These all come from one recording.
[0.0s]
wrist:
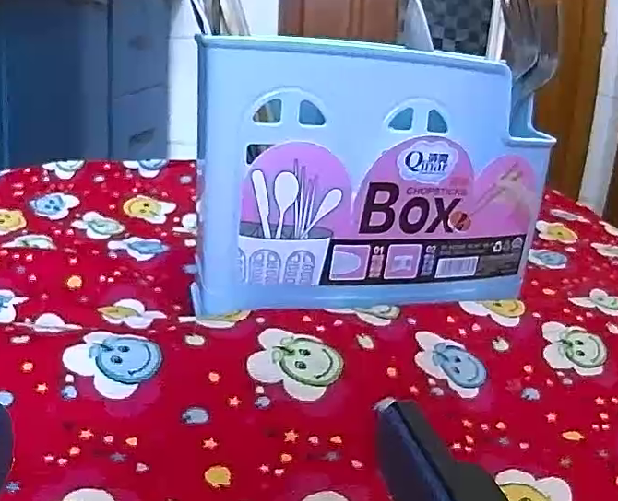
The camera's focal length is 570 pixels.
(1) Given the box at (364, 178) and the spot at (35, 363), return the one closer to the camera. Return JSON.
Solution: {"answer": "spot at (35, 363)"}
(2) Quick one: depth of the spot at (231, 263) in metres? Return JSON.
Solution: {"answer_m": 0.266}
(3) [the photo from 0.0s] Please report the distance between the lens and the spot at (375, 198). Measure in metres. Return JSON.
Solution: {"answer_m": 0.262}
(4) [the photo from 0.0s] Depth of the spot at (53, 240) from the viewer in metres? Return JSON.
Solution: {"answer_m": 0.355}
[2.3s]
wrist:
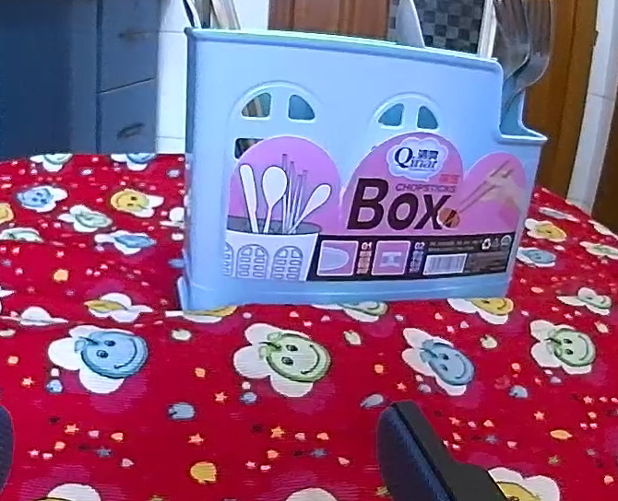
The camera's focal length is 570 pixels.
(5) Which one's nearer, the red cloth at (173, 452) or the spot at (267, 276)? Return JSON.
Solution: {"answer": "red cloth at (173, 452)"}
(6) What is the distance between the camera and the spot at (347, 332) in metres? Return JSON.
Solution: {"answer_m": 0.251}
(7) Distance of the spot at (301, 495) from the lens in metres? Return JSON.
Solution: {"answer_m": 0.174}
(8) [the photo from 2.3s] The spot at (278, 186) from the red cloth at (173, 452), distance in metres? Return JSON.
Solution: {"answer_m": 0.124}
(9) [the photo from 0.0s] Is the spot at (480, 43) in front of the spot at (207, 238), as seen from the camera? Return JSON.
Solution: {"answer": false}
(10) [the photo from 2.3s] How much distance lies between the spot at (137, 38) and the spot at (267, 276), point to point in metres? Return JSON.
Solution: {"answer_m": 1.180}
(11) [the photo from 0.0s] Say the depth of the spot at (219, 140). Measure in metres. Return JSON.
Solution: {"answer_m": 0.244}
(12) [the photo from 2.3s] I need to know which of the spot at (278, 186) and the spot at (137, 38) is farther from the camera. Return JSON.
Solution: {"answer": "spot at (137, 38)"}
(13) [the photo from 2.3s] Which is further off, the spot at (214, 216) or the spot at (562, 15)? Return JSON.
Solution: {"answer": "spot at (562, 15)"}
